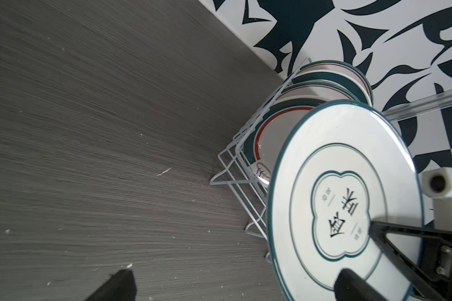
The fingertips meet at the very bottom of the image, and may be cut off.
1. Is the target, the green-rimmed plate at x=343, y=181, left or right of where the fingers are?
right
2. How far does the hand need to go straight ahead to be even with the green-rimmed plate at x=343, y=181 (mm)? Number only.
114
